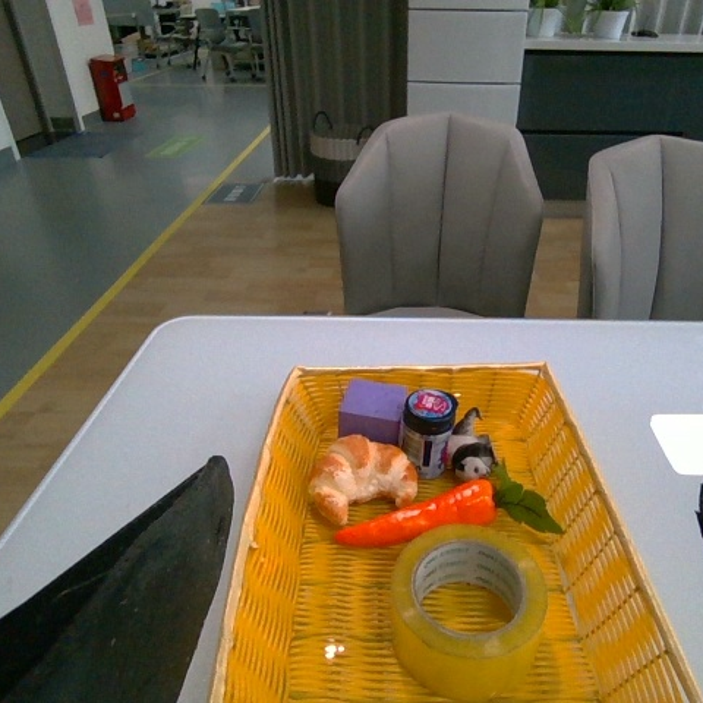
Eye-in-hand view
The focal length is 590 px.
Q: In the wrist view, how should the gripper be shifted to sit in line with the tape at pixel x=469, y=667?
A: Right: 3.0cm, then down: 27.9cm
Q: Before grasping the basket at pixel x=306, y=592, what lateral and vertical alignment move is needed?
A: Left: 8.6cm, then down: 30.8cm
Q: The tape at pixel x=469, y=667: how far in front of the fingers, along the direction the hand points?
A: Approx. 14.1cm
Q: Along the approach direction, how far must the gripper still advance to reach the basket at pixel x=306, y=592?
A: Approx. 21.9cm
